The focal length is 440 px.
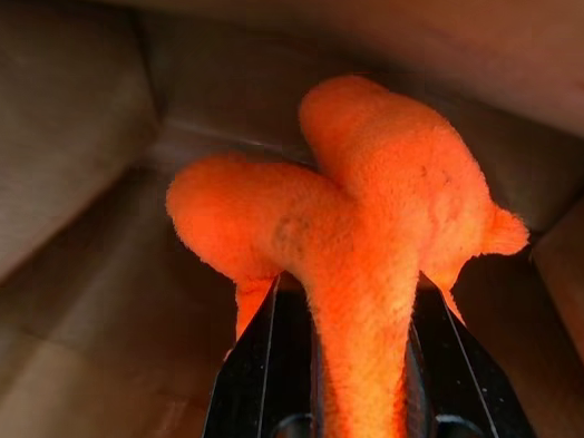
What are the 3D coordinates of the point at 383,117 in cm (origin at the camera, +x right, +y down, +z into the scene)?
(1.8, -2.0, 8.8)

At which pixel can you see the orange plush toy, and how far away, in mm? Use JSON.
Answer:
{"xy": [351, 217], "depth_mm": 74}

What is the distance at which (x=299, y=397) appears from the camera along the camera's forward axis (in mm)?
59

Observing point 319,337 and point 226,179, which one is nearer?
point 319,337

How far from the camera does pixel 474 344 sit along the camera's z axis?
6.8 cm

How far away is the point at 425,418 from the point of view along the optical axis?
60mm

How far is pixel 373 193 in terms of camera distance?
75 millimetres

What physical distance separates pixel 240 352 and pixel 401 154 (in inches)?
1.74

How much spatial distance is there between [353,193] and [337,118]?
27 mm

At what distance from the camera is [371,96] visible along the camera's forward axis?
0.098 meters

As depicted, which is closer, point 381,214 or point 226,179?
point 381,214

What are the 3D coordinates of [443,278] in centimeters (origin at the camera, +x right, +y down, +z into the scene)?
(3.3, 1.3, 9.5)

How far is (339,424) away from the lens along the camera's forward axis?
0.210ft

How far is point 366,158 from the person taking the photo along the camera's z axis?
79 mm

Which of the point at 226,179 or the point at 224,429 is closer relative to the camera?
the point at 224,429

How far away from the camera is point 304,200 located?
0.083m

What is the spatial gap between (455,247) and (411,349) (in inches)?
1.27

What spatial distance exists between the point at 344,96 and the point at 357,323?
0.058 m
